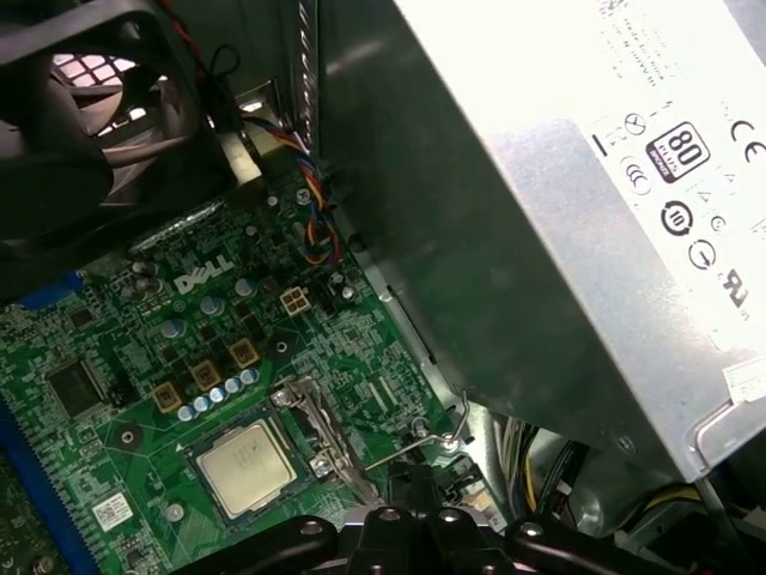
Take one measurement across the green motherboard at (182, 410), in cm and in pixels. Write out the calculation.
Actual size ≈ 15.9 cm
Edges: (53, 484), (379, 299)
Apparent size = √((379 − 53)² + (484 − 299)²) = 375 px
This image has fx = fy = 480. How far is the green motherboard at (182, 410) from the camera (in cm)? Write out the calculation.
Depth = focal length × actual size ÷ apparent size = 480 × 15.9 ÷ 375 = 20.4 cm
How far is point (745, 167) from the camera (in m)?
0.091
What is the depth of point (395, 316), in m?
0.228
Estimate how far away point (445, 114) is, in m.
0.091
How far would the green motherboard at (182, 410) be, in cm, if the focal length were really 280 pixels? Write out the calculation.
Depth = focal length × actual size ÷ apparent size = 280 × 15.9 ÷ 375 = 11.9 cm
